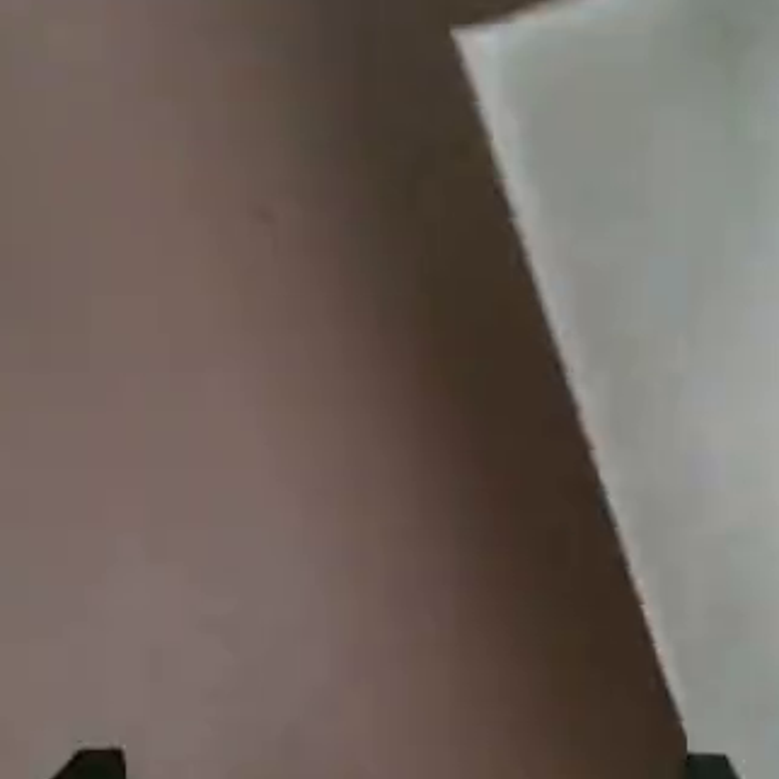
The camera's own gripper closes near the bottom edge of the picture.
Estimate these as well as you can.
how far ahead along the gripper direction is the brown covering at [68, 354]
25.9cm
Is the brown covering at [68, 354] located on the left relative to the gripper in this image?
yes
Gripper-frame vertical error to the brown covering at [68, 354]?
6.6cm up
